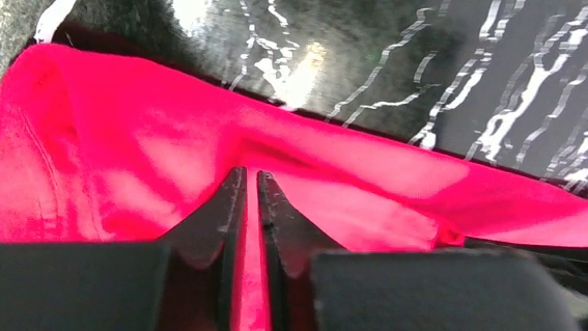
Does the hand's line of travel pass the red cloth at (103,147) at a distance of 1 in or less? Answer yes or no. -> No
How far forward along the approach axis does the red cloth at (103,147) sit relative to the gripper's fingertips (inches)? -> 0.4 in
